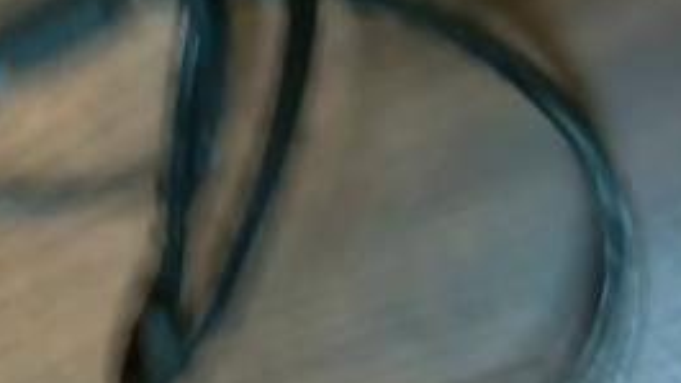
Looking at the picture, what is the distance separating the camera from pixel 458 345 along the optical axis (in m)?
0.170

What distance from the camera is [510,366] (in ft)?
0.556

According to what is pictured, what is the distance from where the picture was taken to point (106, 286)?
182mm

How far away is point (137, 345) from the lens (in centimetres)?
18.7

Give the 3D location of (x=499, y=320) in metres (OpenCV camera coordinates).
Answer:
(0.029, 0.024, 0.166)

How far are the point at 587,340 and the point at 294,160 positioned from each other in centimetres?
6.4

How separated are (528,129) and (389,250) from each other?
1.38 inches

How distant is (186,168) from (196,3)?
1.33 inches

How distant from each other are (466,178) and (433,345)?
1.43 inches

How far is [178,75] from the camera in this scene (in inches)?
6.26

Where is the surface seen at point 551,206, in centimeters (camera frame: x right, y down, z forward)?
(3.7, 0.3, 15.5)

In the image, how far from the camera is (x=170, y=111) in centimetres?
16.2

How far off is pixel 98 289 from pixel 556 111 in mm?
103

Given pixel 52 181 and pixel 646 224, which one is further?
pixel 52 181

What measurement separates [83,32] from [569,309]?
0.349 feet

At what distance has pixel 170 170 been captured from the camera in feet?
0.550

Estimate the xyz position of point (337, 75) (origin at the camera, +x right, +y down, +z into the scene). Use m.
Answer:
(-0.001, -0.021, 0.153)

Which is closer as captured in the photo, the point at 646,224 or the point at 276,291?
the point at 646,224

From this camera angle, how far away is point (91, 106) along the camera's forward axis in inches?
6.50

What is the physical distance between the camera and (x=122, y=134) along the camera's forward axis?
0.166m
